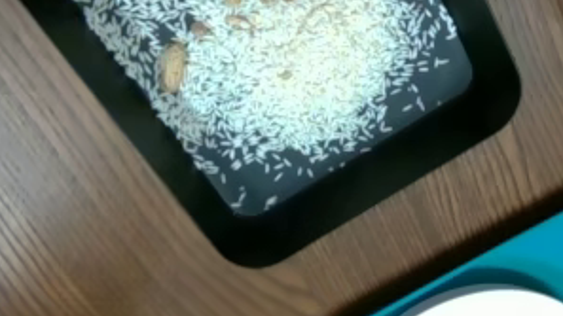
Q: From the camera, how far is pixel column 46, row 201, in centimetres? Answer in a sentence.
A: Looking through the camera, pixel column 46, row 201 is about 35.2 centimetres away.
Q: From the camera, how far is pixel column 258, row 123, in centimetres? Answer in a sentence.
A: Looking through the camera, pixel column 258, row 123 is about 34.8 centimetres away.
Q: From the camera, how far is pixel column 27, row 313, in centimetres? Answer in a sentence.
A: Looking through the camera, pixel column 27, row 313 is about 38.1 centimetres away.
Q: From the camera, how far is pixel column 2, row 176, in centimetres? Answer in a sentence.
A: Looking through the camera, pixel column 2, row 176 is about 34.3 centimetres away.
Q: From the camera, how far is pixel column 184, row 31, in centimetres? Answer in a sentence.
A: Looking through the camera, pixel column 184, row 31 is about 32.0 centimetres away.
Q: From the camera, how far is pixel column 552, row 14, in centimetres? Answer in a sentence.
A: Looking through the camera, pixel column 552, row 14 is about 34.6 centimetres away.
